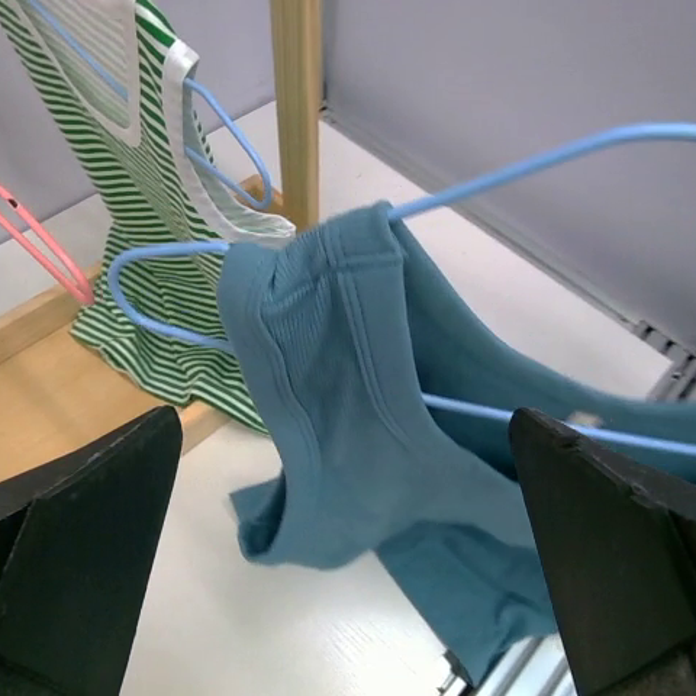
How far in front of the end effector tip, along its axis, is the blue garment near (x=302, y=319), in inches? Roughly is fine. 2 in.
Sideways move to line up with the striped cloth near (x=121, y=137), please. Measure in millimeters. 165 mm to the left.
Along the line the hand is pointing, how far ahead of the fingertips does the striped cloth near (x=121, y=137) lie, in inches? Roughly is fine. 11 in.
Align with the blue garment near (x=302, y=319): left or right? Left.
